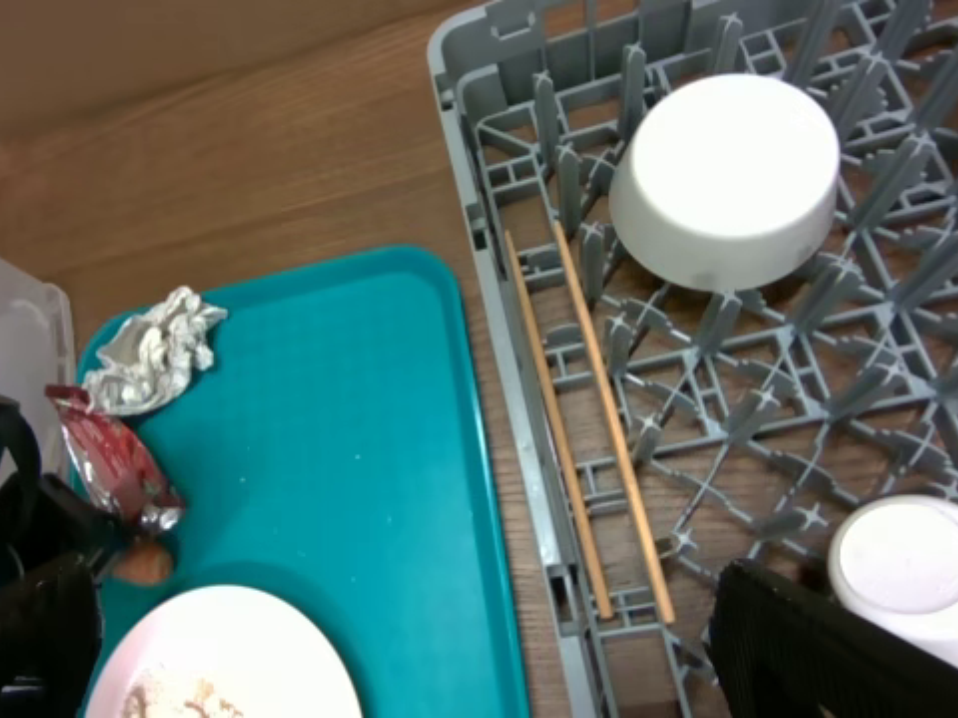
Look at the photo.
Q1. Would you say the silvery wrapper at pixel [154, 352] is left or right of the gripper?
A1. Hmm, left.

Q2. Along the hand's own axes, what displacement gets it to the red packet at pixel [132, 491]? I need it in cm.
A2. Move the gripper 18 cm to the left, 19 cm down and 28 cm forward.

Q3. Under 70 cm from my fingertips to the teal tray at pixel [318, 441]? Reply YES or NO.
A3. YES

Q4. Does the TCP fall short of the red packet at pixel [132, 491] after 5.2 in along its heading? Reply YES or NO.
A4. YES

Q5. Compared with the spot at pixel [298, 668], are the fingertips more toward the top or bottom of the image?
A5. The fingertips are closer to the top edge than the spot at pixel [298, 668].

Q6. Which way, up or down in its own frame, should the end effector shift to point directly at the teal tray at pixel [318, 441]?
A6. To aim directly at the teal tray at pixel [318, 441], the end effector must shift, in its own frame, down.

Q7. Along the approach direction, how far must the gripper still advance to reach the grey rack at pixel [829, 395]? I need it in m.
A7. 0.24 m forward.

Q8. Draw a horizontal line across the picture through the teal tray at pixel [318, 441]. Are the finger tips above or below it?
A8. The finger tips appear below the teal tray at pixel [318, 441] in the picture.

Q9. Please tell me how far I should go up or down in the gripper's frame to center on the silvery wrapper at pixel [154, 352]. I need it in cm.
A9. Move 12 cm down.

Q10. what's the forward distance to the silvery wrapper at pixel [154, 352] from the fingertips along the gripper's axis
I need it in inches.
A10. Roughly 14 in ahead of the tips.

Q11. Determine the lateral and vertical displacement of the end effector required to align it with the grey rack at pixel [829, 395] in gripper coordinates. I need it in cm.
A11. To line the gripper up with the grey rack at pixel [829, 395] in its own frame, it should move 23 cm to the right and 9 cm down.

